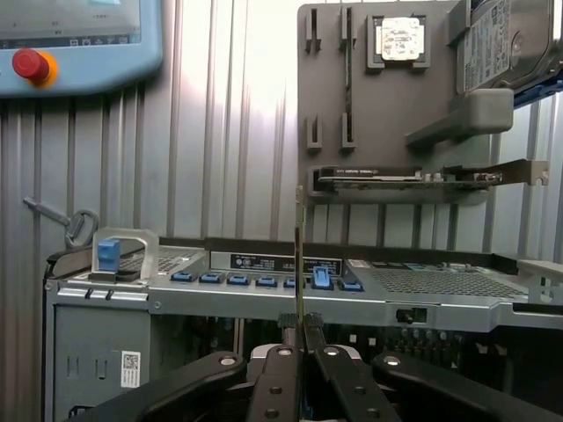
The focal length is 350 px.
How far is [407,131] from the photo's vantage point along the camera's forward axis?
37.2 cm

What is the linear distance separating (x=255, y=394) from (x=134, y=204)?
354 millimetres

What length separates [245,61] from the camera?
1.254 ft

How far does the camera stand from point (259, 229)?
389 millimetres

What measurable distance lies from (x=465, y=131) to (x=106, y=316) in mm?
286

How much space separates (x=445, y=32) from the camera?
366 millimetres

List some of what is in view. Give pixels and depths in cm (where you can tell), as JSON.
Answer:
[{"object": "computer case", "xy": [265, 304], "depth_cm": 22.5}, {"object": "holder tray", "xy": [387, 132], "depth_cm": 37.3}, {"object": "ram", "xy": [298, 246]}]

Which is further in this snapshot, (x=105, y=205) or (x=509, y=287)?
(x=105, y=205)

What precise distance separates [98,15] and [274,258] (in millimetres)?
313

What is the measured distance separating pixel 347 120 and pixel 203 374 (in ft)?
1.043

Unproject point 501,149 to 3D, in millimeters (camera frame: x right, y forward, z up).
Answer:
(244, 379, 73)

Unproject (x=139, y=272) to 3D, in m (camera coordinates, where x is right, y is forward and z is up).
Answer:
(-0.106, 0.259, -0.043)

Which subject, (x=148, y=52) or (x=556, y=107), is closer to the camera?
(x=148, y=52)

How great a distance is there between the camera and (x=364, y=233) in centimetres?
38.8

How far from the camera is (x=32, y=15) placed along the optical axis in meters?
0.357

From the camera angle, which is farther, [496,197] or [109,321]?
[496,197]

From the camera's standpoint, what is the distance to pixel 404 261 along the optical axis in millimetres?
373

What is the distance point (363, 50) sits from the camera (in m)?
0.368
